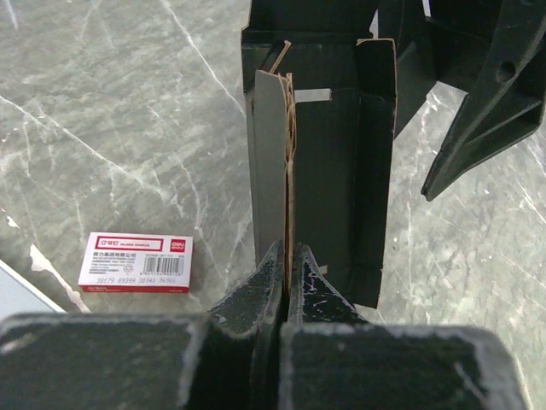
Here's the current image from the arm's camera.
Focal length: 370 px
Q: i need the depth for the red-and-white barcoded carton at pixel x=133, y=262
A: 24.7 cm
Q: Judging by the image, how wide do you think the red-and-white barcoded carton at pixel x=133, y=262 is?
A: 4.0 cm
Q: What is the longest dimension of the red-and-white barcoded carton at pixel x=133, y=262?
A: 6.8 cm
